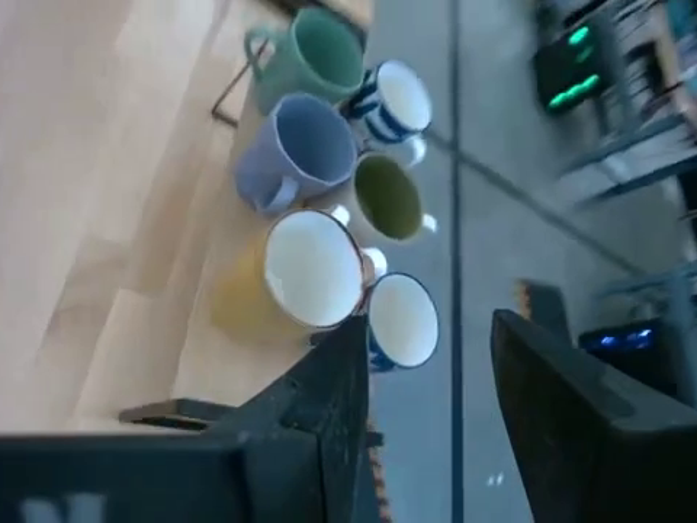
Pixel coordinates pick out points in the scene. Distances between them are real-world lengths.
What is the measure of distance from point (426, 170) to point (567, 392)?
228.2cm

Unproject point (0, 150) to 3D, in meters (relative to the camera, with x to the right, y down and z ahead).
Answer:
(-0.352, -0.113, 0.494)

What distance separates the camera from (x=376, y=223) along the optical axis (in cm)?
49.5

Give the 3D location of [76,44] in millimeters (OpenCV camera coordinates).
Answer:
(-319, -256, 569)

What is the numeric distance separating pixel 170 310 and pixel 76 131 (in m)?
0.23

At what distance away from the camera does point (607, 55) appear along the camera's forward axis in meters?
2.95

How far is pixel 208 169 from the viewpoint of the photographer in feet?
2.07

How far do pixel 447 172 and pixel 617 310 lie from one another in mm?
1698

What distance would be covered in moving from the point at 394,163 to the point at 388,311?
0.17 metres

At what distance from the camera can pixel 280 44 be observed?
1.509ft

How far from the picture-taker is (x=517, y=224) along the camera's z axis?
2.66 m

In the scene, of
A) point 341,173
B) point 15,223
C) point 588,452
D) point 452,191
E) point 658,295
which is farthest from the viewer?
point 658,295

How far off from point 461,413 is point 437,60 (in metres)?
1.87

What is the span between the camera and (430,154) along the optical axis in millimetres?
2328

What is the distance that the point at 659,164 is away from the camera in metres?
3.22

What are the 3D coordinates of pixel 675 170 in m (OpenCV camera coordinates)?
(2.298, -0.637, 3.155)

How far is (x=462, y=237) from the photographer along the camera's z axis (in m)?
2.32

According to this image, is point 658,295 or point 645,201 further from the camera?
point 645,201

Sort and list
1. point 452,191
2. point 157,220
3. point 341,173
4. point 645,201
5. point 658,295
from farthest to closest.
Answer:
point 645,201 > point 658,295 > point 452,191 > point 157,220 > point 341,173

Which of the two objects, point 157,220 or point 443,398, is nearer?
point 157,220

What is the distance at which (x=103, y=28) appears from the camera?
1.954ft

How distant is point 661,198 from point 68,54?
4.99m

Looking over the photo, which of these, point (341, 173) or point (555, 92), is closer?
point (341, 173)
